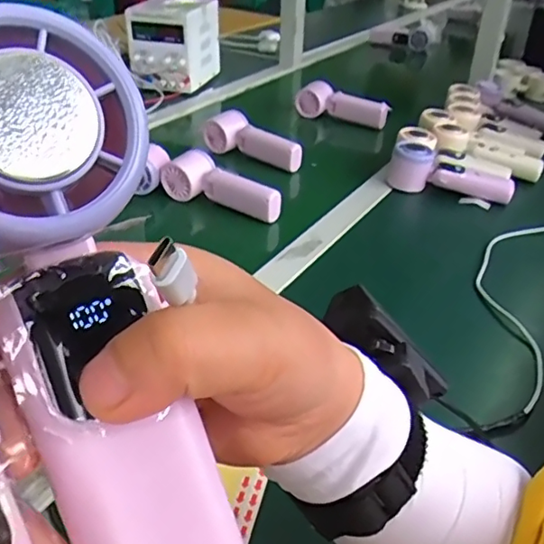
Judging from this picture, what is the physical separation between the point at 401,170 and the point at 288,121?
70.9 cm

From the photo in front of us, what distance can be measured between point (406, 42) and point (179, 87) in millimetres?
918

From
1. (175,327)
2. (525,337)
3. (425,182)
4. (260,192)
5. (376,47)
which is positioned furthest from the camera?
(376,47)

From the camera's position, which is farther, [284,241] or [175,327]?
[284,241]

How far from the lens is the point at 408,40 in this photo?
1761 mm

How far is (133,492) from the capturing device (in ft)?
0.50

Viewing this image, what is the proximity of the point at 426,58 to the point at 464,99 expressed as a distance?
0.89 meters

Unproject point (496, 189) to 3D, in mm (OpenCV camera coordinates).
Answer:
(302, -110, 770)

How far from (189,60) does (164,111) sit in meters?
0.15

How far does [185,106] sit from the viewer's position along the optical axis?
3.740ft

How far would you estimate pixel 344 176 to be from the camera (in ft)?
3.66

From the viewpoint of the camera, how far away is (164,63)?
3.730ft

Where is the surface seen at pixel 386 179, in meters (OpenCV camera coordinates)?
(0.164, -0.133, 0.821)

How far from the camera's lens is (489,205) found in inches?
30.60

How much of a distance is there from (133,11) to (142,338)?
3.701 feet

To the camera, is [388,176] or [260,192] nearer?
[260,192]

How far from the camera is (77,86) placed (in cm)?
13.3

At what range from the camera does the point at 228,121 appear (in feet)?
2.96

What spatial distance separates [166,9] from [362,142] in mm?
459

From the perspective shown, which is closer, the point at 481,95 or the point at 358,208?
the point at 358,208

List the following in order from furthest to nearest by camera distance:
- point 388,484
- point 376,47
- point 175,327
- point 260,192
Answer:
point 376,47
point 260,192
point 388,484
point 175,327

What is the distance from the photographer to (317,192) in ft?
3.66

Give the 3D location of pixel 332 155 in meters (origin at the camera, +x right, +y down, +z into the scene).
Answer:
(0.115, -0.221, 1.089)
